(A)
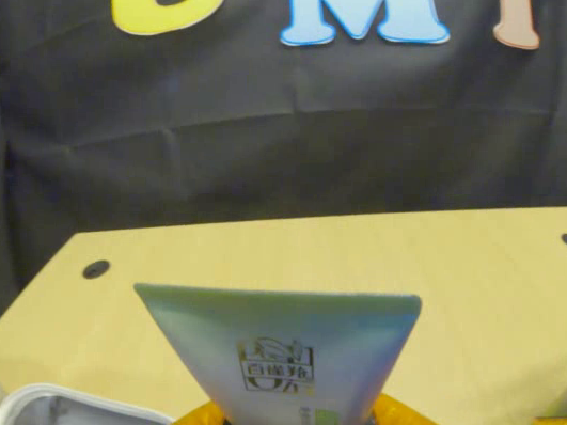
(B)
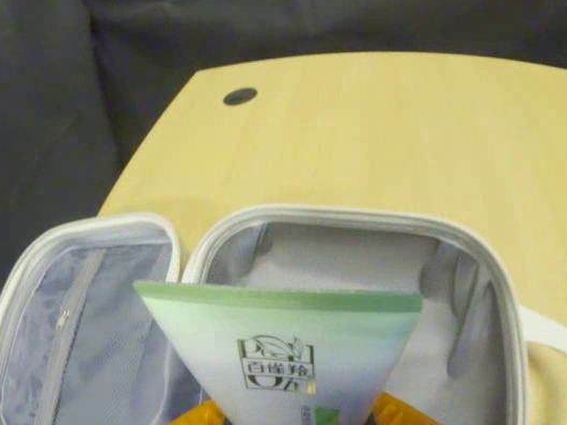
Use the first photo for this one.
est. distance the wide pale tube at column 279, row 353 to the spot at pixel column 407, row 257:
49 centimetres
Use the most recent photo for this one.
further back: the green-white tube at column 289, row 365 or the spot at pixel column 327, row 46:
the spot at pixel column 327, row 46
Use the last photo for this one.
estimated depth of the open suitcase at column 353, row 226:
25 centimetres
